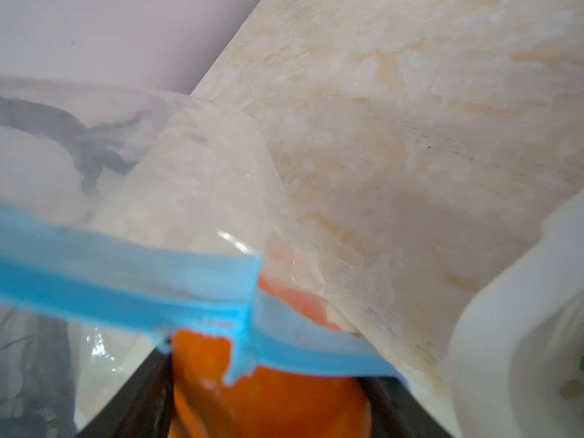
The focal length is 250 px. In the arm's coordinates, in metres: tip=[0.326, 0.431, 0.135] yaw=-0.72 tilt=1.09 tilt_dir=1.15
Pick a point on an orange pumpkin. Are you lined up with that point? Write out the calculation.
Orange pumpkin: at (262, 395)
Going straight down, the gripper lands at: (258, 348)
Gap right in the image ≈ 0.013 m
Gap up in the image ≈ -0.013 m
Image right, in the arm's axes = (cos(yaw), sin(yaw)) = (cos(-0.72), sin(-0.72)) = (0.752, -0.659)
Image up, in the arm's axes = (-sin(yaw), cos(yaw)) = (0.659, 0.752)
Move = gap right · image right + gap up · image up = 0.013 · (0.752, -0.659) + (-0.013) · (0.659, 0.752) = (0.001, -0.018) m
Goal = tip + move = (0.326, 0.431) + (0.001, -0.018) = (0.327, 0.413) m
Distance to move = √(0.001² + (-0.018)²) = 0.018 m
Lined up (within 0.02 m)? 0.018 < 0.02, so yes
